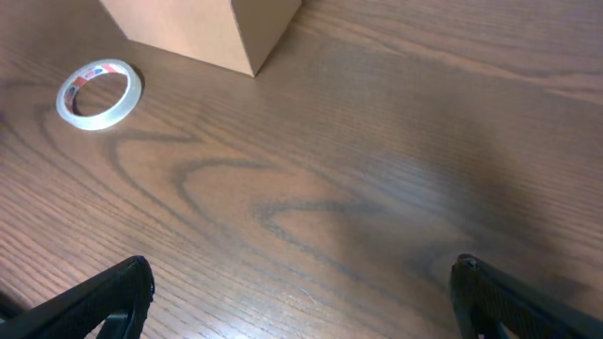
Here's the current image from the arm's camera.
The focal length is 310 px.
The scene depth at point (185, 298) is 253 millimeters.
In this image, the depth of point (517, 16) is roughly 352 millimeters.
From the look of it, point (180, 317) is 247 millimeters from the camera.
From where the picture was taken, point (463, 221) is about 259 millimeters away.
